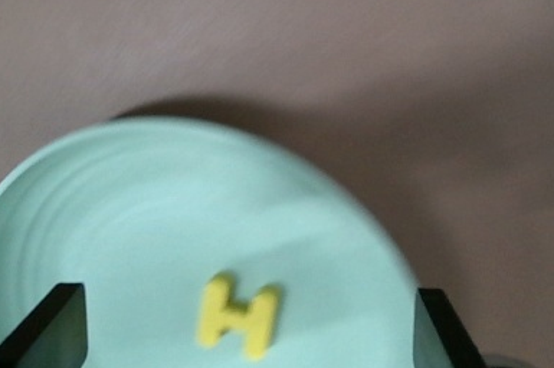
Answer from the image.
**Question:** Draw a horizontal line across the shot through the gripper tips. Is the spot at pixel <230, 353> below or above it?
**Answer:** below

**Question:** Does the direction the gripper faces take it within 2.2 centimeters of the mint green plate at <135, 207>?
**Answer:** nope

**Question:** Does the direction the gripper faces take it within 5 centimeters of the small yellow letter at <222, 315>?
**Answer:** yep

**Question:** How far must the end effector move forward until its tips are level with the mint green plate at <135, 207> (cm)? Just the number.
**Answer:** 7.1

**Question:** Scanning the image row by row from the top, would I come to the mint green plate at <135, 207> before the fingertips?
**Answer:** yep

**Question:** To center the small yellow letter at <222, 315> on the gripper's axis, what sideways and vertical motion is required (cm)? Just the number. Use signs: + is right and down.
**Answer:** [-1.7, 3.2]

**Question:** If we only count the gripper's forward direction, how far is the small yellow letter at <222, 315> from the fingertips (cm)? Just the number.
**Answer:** 6.6

